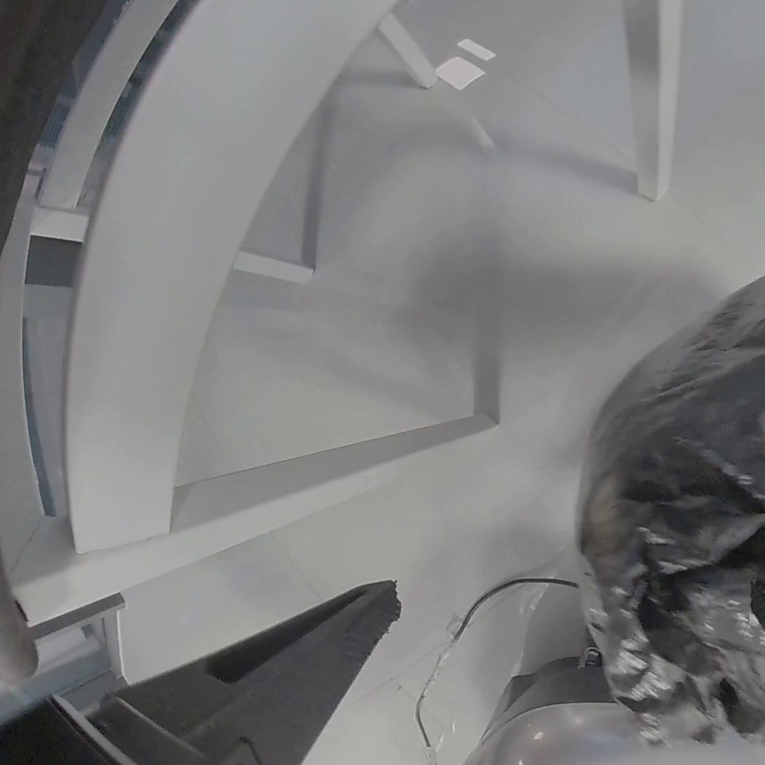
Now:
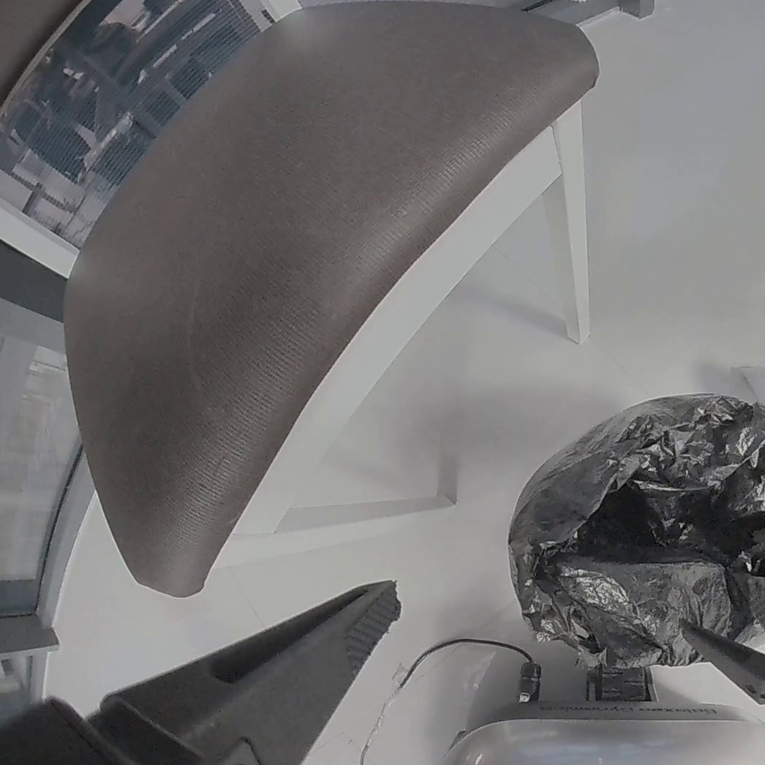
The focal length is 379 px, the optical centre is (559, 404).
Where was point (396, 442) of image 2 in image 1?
[419, 348]
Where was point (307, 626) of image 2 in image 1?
on the gripper
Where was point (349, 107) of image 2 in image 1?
out of view
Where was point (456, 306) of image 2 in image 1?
[482, 165]
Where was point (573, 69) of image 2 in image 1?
out of view
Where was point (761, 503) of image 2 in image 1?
out of view
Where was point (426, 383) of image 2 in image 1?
[451, 268]
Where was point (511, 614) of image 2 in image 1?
[573, 556]
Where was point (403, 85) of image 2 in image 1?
out of view
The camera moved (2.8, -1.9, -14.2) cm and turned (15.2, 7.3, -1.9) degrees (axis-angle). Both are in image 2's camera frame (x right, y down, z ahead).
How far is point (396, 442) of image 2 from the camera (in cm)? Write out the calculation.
In image 1: (419, 348)
Lens distortion: too large to triangulate
Depth ≈ 57.3 cm
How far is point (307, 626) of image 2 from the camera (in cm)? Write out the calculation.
In image 1: it moves with the camera, so can't triangulate
Depth ≈ 6.4 cm
